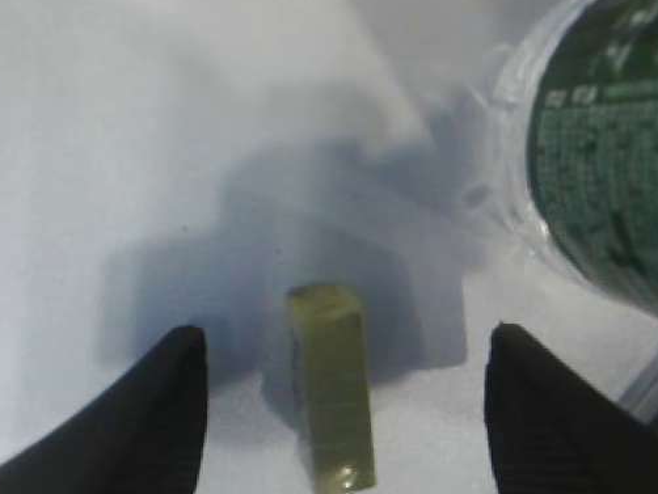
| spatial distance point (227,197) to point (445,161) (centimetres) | 4 |
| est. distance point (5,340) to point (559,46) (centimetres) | 11 |
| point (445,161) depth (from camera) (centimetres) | 13 |
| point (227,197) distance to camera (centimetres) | 12 |
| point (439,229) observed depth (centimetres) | 13 |
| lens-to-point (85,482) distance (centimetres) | 7 |
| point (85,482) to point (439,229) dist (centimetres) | 8 |
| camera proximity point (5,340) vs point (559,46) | point (559,46) |
